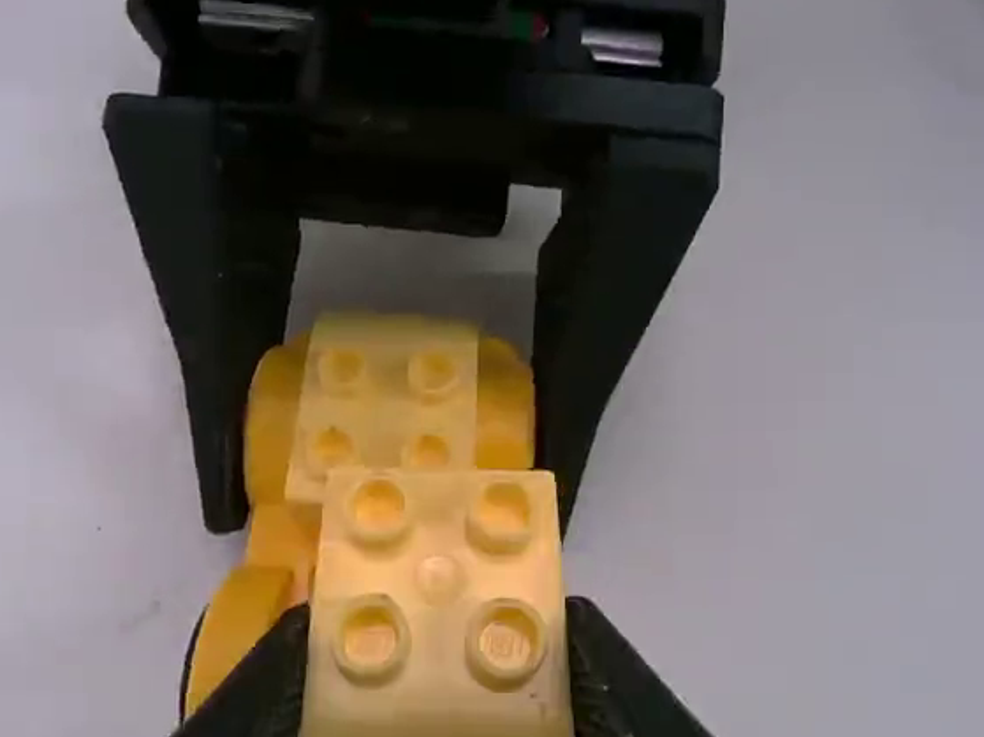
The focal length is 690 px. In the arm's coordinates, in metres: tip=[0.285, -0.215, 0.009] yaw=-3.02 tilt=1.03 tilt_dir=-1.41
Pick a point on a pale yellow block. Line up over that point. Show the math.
Pale yellow block: pixel (439, 718)
Going straight down, the gripper lands at: (439, 639)
Error right in the picture ≈ 0.001 m
Error up in the picture ≈ -0.012 m
Picture right, in the arm's axes = (cos(yaw), sin(yaw)) = (cos(-3.02), sin(-3.02)) = (-0.993, -0.121)
Picture up, in the arm's axes = (-sin(yaw), cos(yaw)) = (0.121, -0.993)
Move = error right * picture right + error up * picture up = 0.001 * (-0.993, -0.121) + (-0.012) * (0.121, -0.993) = (-0.002, 0.012) m
Target = tip + move = (0.285, -0.215) + (-0.002, 0.012) = (0.283, -0.203) m
Distance to move = sqrt((-0.002)^2 + 0.012^2) = 0.012 m
Lined up before moving (within 0.02 m)? 0.012 < 0.02, so yes
